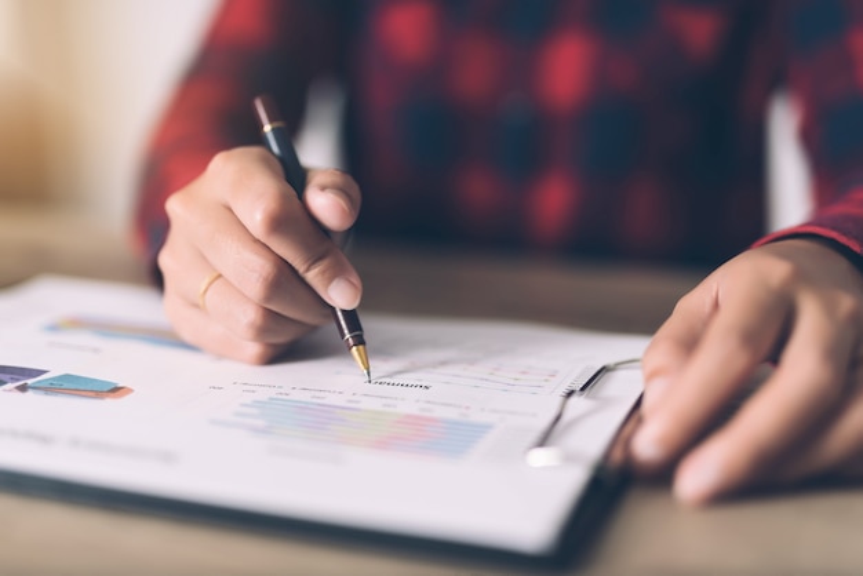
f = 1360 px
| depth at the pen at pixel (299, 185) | 62.5 cm |
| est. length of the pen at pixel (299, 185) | 14.1 cm |
